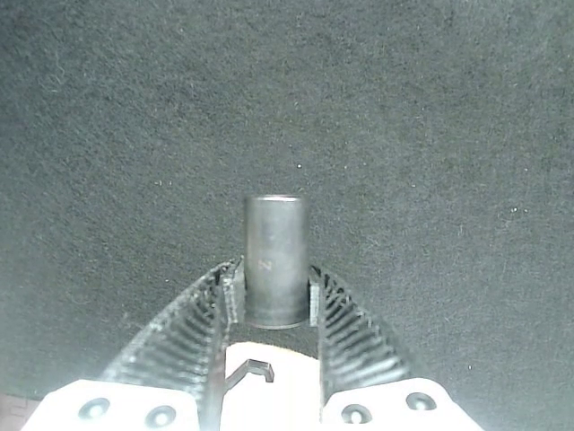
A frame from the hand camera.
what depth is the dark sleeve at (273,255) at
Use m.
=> 0.11m
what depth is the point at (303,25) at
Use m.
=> 0.18m
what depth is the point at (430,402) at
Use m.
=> 0.08m
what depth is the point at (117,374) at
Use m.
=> 0.08m
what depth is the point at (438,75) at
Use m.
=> 0.18m
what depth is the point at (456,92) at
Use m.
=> 0.19m
